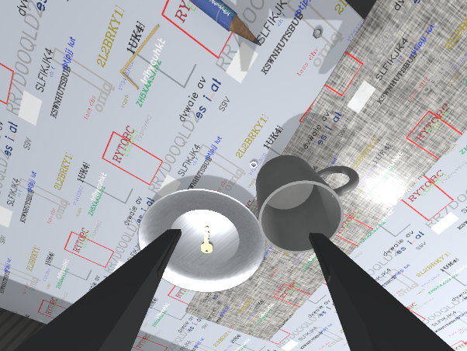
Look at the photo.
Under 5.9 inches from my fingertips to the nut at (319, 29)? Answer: No
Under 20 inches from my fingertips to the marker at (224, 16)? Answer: Yes
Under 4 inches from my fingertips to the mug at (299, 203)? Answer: No
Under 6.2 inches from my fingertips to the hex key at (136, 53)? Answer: No
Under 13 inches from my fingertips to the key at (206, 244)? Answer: Yes
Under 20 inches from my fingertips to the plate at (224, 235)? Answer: Yes
